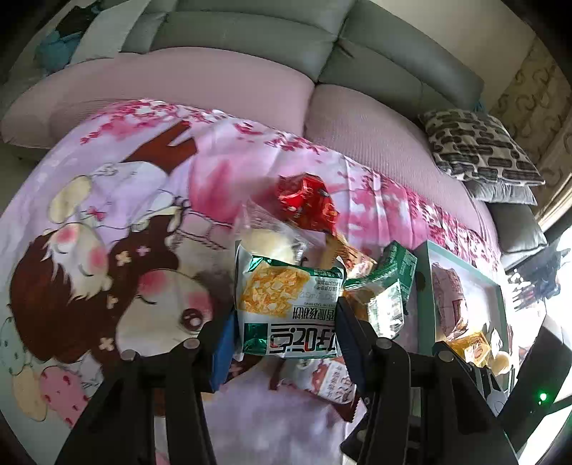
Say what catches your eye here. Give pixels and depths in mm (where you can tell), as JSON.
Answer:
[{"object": "clear-wrapped pale bun", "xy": [272, 243]}, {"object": "grey sofa", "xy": [322, 39]}, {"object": "pink cartoon-printed blanket", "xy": [118, 222], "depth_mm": 165}, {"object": "teal-rimmed white tray", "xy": [501, 286]}, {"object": "yellow packet", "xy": [474, 347]}, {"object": "crumpled red foil snack bag", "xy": [307, 204], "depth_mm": 210}]

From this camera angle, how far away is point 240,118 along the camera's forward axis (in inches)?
12.26

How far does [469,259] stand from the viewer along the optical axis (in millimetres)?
335

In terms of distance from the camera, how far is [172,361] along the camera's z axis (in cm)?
6.3

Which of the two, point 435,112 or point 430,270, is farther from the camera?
point 435,112

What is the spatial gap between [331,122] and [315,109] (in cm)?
11.3

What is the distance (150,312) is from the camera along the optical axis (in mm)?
148

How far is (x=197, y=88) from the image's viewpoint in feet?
1.17

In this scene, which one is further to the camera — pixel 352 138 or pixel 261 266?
pixel 352 138

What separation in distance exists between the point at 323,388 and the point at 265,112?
0.45 meters

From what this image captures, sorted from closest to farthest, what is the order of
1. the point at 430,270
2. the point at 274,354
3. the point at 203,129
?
the point at 274,354 → the point at 430,270 → the point at 203,129

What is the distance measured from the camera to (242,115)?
0.34 m

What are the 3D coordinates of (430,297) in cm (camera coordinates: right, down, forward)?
(17.1, 6.0, 21.1)

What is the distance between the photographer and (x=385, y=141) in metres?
0.44

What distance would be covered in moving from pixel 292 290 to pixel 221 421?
125 mm

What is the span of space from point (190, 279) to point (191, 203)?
78 mm

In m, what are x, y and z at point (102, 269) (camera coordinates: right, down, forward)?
(-0.162, 0.020, 0.145)

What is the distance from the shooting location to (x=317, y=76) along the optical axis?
2.223ft
